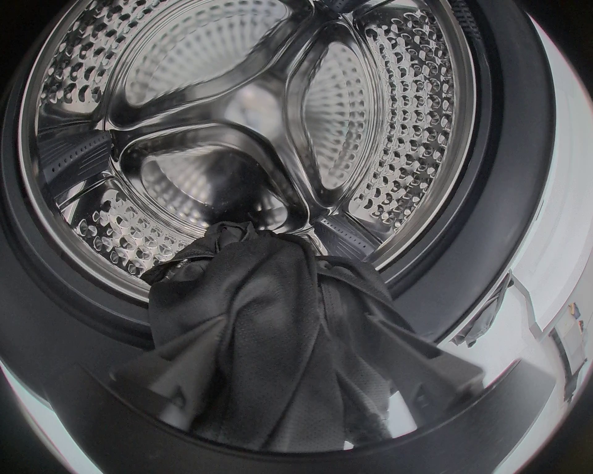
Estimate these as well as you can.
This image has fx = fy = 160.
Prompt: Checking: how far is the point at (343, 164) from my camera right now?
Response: 29.0 cm.

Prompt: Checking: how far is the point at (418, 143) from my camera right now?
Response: 18.1 cm.

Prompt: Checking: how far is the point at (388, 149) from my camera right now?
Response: 23.1 cm.

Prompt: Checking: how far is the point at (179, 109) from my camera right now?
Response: 15.7 cm.

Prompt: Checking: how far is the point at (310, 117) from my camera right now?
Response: 22.6 cm.

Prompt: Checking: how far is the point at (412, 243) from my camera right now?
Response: 12.4 cm.

